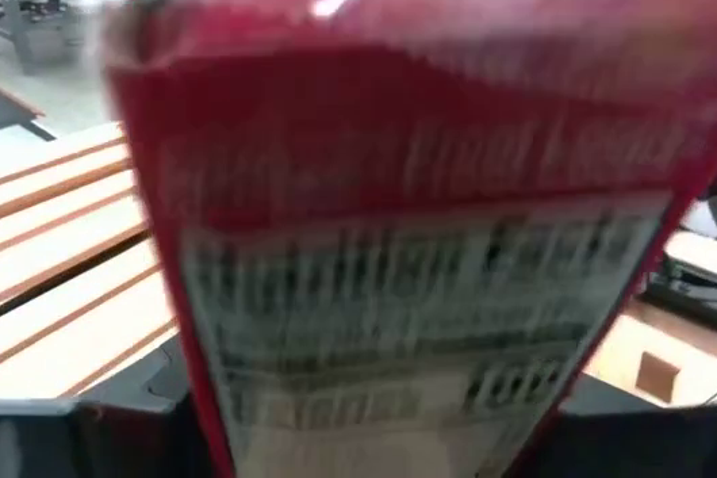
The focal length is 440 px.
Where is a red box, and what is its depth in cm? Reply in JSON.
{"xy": [425, 157], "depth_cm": 4.2}
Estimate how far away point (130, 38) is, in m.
0.038
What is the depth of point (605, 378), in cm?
15.8
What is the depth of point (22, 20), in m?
2.812
